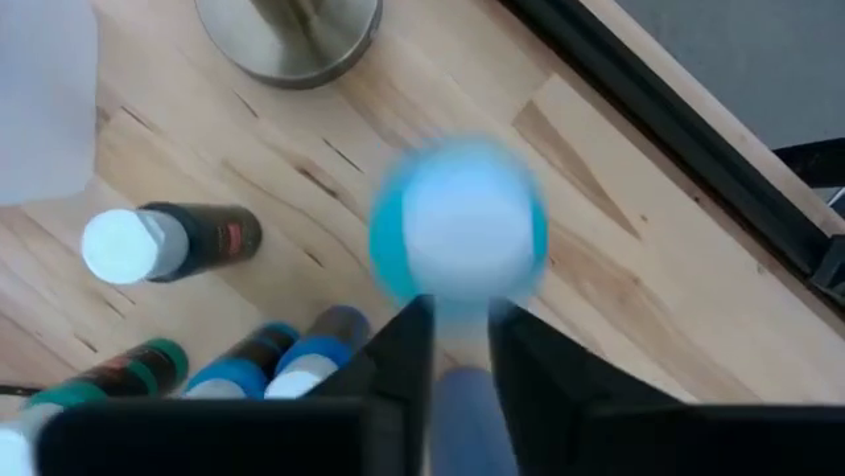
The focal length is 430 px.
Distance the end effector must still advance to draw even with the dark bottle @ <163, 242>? roughly 4.9 cm
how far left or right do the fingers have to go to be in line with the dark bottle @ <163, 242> left 10.6 cm
